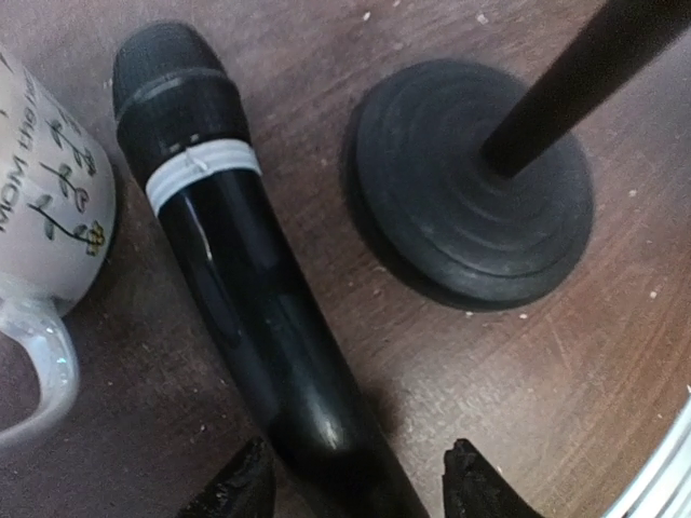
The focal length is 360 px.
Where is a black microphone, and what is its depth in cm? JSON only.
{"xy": [184, 132], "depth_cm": 9.2}
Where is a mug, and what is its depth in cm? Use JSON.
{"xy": [56, 173], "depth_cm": 7.8}
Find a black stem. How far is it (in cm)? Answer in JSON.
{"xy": [629, 31], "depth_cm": 4.7}
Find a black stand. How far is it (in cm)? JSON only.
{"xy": [473, 232], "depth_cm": 12.1}
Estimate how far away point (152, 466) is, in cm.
11.0
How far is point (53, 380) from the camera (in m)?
0.080
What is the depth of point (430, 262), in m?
0.123
